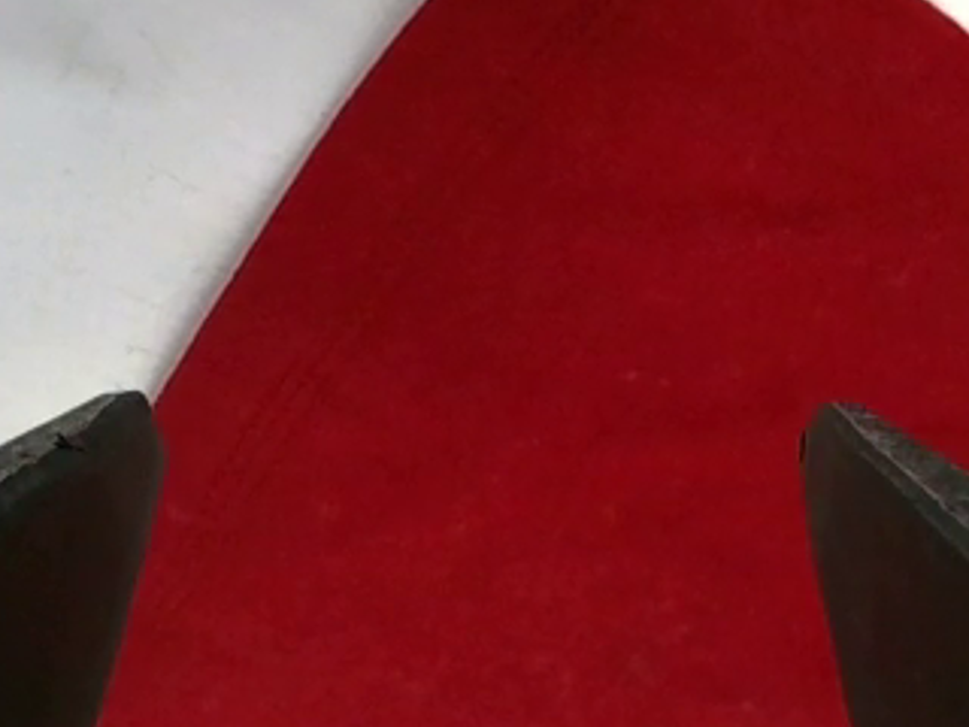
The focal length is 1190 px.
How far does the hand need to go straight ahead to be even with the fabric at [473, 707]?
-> 1.1 cm
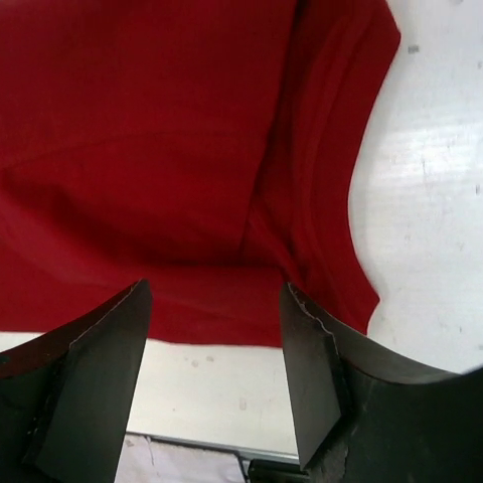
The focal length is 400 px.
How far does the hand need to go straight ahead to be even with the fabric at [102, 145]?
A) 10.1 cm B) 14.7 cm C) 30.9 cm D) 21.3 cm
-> A)
